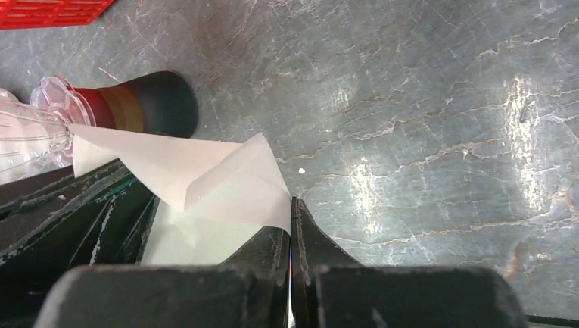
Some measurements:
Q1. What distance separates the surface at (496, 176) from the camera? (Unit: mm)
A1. 261

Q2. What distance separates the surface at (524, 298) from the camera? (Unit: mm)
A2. 276

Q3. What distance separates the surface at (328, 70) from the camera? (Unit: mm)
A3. 306

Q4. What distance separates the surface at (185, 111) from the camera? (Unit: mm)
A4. 387

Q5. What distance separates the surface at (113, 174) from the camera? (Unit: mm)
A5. 136

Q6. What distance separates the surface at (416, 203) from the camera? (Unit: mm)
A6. 300

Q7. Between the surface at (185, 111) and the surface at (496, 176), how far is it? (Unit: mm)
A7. 325

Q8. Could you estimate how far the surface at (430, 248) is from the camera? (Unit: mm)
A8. 305

